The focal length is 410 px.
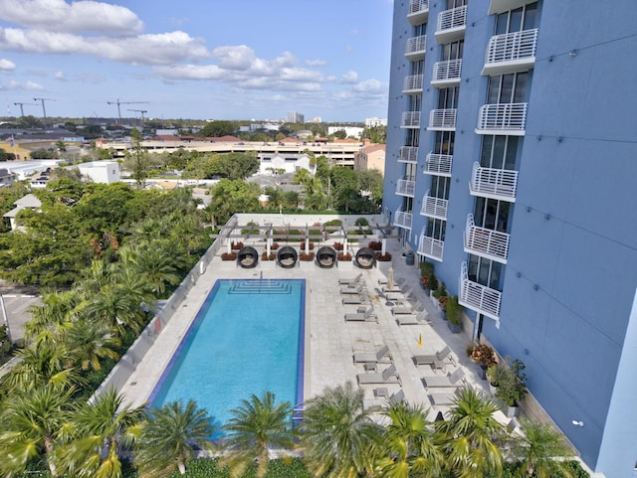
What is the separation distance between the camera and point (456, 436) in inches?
405

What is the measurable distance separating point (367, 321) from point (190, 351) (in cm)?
853

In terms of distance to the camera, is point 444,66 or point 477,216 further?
point 444,66

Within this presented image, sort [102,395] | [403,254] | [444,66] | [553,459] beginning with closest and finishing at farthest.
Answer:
1. [553,459]
2. [102,395]
3. [444,66]
4. [403,254]

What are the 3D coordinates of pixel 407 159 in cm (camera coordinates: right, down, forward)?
(589, -526, 2703)

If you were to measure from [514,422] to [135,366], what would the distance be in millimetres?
14018

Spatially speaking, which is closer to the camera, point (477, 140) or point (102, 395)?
point (102, 395)

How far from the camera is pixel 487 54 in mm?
14773

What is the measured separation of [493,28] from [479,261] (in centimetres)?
896

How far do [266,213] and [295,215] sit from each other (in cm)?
326

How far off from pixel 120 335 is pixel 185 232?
11535 millimetres

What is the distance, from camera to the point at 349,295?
2372 cm

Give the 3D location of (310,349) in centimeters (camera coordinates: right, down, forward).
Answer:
(-37, 486, 1798)

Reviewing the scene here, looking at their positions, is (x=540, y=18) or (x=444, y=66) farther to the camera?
(x=444, y=66)

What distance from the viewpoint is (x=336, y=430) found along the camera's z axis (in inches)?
399

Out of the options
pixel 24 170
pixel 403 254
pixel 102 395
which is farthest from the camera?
pixel 24 170

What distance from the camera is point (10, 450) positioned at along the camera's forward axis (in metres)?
9.52

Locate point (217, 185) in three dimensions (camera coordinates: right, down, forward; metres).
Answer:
(-11.83, -6.29, 47.88)

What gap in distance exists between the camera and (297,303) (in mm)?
23234

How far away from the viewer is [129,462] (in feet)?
36.9

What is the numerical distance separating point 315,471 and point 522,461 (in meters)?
5.47

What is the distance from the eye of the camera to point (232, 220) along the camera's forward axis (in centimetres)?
3803

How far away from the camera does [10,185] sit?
60.8 metres
